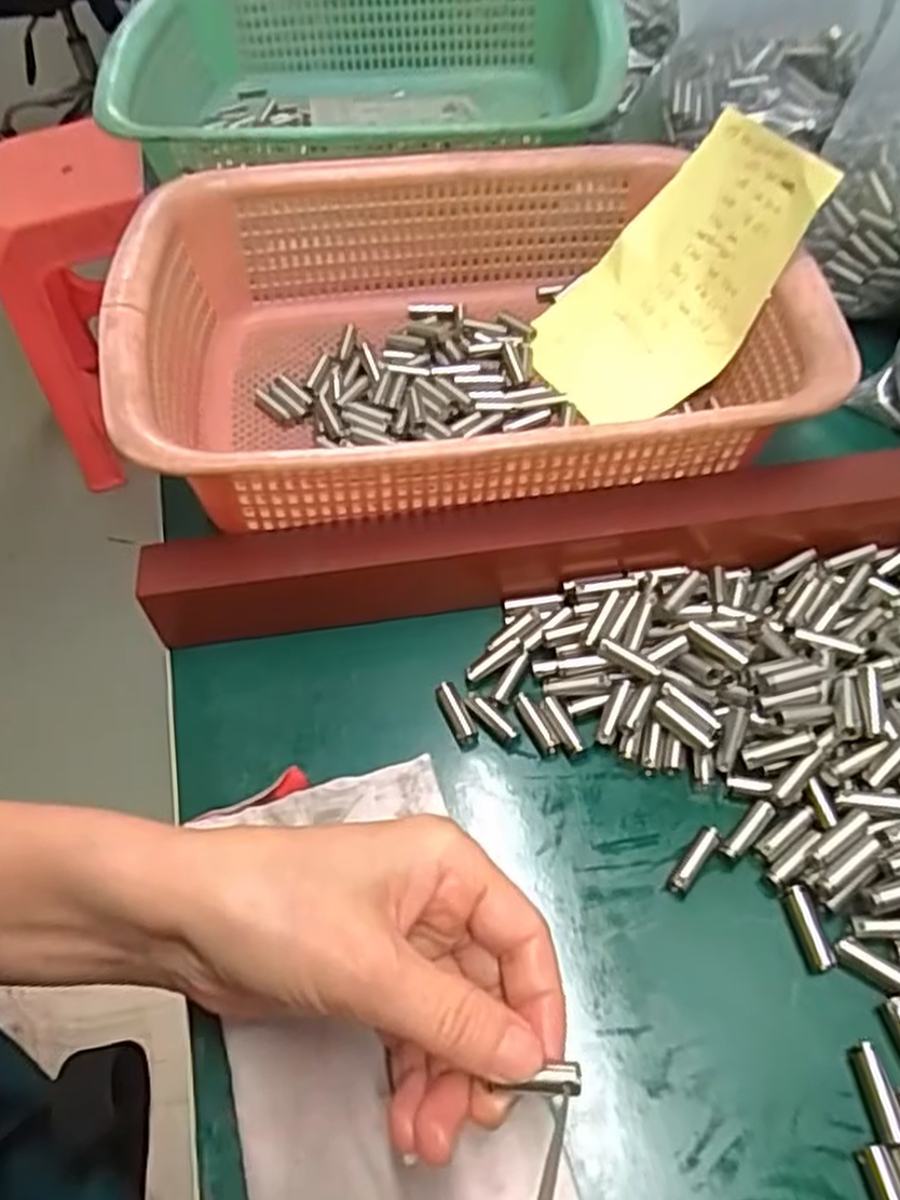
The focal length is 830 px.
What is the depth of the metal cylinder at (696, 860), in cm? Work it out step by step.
Edge pixels: (715, 827), (672, 893)
Actual span ≈ 2.6 cm
Span in pixels = √((715 - 672)² + (893 - 827)²) = 79 px
Distance from the camera = focal length · actual span / span in pixels = 830 · 2.6 / 79 = 27.3 cm
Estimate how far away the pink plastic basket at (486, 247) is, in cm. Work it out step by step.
Edge pixels: (101, 362), (833, 295)
Actual span ≈ 34.1 cm
Span in pixels = √((833 - 101)² + (362 - 295)²) = 735 px
Distance from the camera = focal length · actual span / span in pixels = 830 · 34.1 / 735 = 38.5 cm
